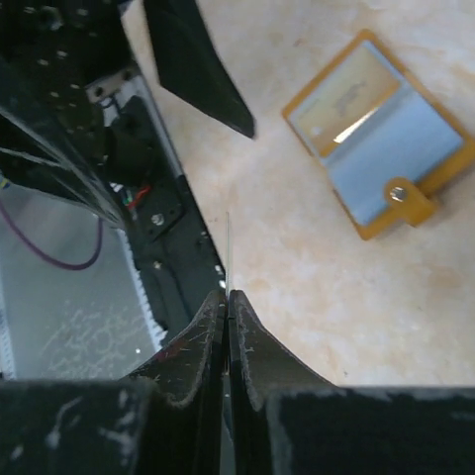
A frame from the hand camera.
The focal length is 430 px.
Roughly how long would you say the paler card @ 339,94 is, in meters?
I make the paler card @ 339,94 about 0.087 meters.
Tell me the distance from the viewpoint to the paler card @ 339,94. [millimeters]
About 372 millimeters from the camera.
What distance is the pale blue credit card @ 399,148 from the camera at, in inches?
Approximately 12.8 inches.
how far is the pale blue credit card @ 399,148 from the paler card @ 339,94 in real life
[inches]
I'd say 3.2 inches.
